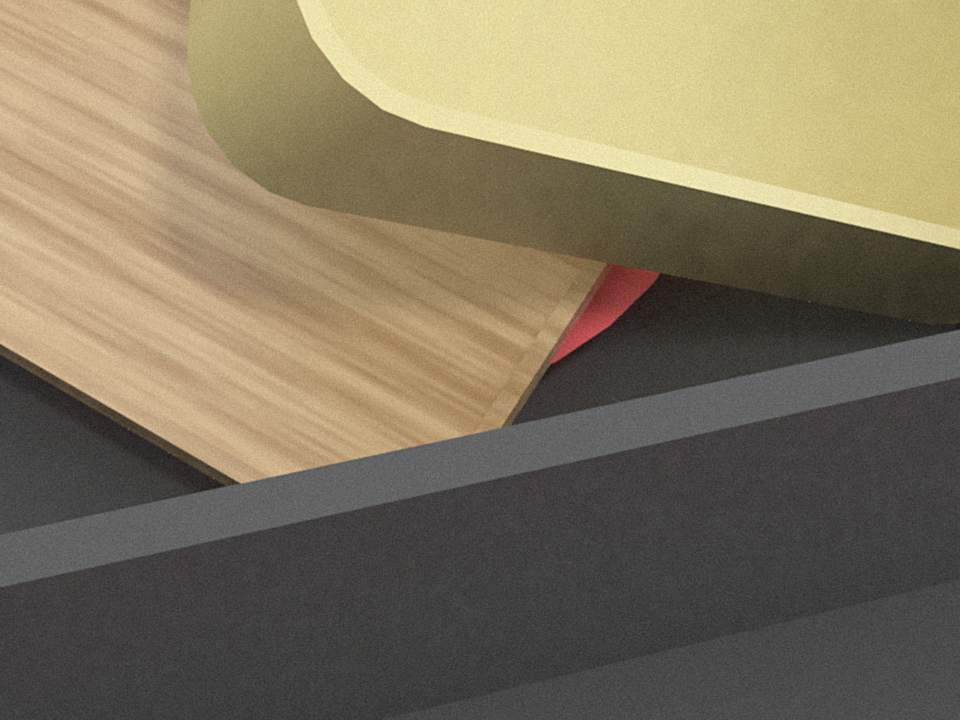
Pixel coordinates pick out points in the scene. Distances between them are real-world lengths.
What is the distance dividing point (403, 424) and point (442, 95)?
0.337 ft

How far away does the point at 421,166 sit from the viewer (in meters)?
0.36

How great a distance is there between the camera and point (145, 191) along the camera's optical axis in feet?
1.60

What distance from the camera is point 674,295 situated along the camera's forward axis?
51.1 centimetres

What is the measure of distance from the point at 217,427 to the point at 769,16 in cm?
22.4

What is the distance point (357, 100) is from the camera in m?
0.33

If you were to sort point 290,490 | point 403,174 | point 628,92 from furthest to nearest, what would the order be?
point 628,92 > point 403,174 > point 290,490

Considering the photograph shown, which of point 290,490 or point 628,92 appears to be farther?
point 628,92

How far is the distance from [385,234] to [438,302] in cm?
3.1

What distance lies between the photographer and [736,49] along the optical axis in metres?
0.47

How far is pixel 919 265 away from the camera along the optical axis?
0.43 meters

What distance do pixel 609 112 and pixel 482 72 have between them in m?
0.04

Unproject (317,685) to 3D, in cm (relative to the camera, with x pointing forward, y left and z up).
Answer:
(39.2, 4.3, -8.7)

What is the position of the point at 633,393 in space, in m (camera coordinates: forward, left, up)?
(0.492, -0.052, -0.011)

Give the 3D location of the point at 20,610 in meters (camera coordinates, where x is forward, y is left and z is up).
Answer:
(0.292, 0.092, -0.050)

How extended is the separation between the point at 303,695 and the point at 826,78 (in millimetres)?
265

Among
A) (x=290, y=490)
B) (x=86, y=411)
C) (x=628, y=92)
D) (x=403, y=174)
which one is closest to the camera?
(x=290, y=490)

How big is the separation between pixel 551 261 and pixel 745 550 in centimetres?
13.4

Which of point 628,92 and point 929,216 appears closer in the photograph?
point 628,92

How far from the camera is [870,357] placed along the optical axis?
311 mm

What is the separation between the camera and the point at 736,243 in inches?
16.25

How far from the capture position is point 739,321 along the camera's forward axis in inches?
19.97
